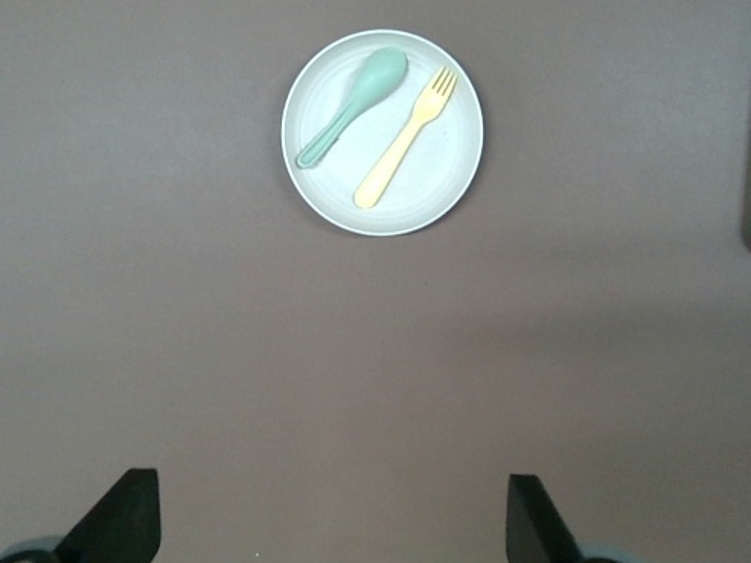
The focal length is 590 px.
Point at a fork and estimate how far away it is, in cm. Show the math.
Position in the image: (404, 139)
Edges: (360, 208), (452, 70)
Span in the image = sqrt((452 - 360)**2 + (208 - 70)**2) = 166 px
Actual span ~ 16.5 cm
Distance = focal length * actual span / span in the image = 590 * 16.5 / 166 = 58.6 cm
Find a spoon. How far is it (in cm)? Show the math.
Position in the image: (354, 98)
Edges: (296, 158), (402, 51)
Span in the image = sqrt((402 - 296)**2 + (158 - 51)**2) = 151 px
Actual span ~ 14.9 cm
Distance = focal length * actual span / span in the image = 590 * 14.9 / 151 = 58.2 cm
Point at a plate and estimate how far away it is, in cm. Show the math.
Position in the image: (445, 171)
Edges: (382, 31), (382, 236)
Span in the image = 236 - 31 = 205 px
Actual span ~ 20.2 cm
Distance = focal length * actual span / span in the image = 590 * 20.2 / 205 = 58.1 cm
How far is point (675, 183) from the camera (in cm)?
60.5
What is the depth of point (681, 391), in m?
0.64
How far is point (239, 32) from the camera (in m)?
0.59
